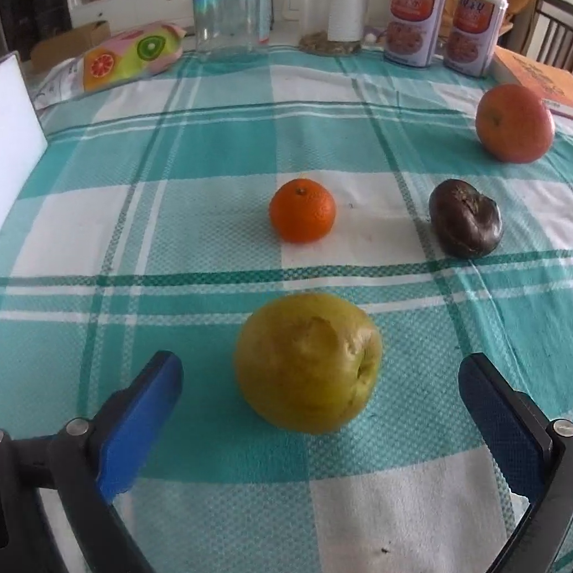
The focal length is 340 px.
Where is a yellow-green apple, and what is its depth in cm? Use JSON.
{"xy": [308, 360], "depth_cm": 9.6}
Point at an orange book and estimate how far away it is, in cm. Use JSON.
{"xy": [553, 91], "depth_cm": 34.1}
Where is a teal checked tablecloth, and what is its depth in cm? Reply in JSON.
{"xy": [224, 489], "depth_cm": 10.5}
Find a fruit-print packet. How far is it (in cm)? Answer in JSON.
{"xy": [124, 58], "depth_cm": 28.3}
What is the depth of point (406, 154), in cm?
23.8
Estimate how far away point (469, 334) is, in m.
0.151
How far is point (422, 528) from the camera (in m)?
0.098
